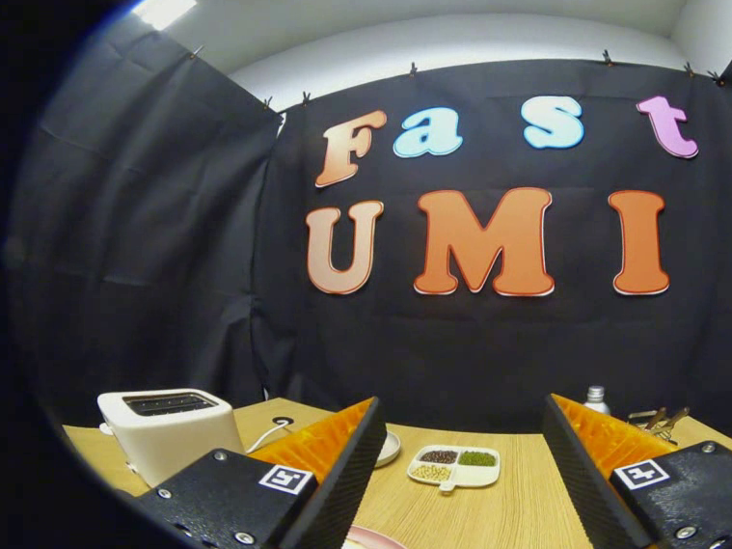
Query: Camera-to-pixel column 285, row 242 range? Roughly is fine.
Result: 120 centimetres
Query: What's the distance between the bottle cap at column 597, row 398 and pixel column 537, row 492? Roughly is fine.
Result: 20 centimetres
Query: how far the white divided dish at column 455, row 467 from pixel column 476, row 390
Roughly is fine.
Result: 33 centimetres
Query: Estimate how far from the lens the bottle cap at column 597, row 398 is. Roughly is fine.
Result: 34 centimetres
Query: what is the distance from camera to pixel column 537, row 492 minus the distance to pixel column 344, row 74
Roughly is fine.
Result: -105 centimetres
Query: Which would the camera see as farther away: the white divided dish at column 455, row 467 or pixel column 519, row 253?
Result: pixel column 519, row 253
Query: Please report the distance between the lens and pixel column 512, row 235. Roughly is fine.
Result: 73 centimetres
